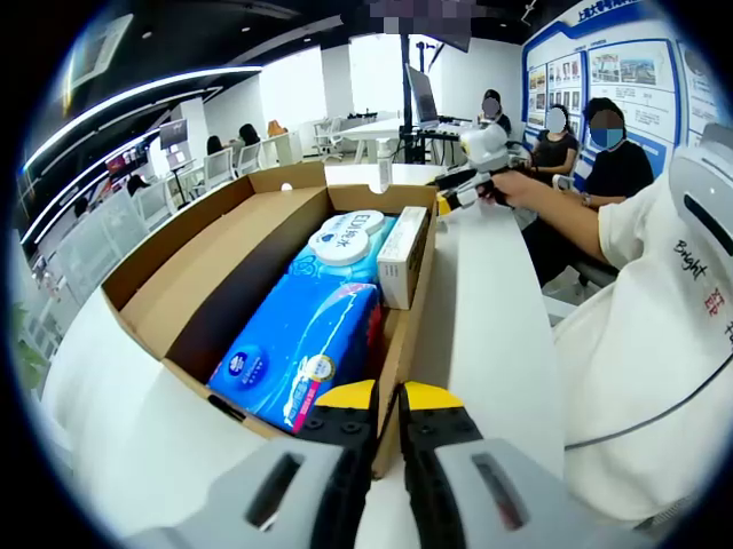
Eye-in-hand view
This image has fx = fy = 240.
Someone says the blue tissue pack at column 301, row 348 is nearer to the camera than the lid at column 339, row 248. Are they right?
Yes.
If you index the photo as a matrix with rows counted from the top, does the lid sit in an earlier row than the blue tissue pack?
Yes.
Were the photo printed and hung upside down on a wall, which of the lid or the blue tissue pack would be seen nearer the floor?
The lid.
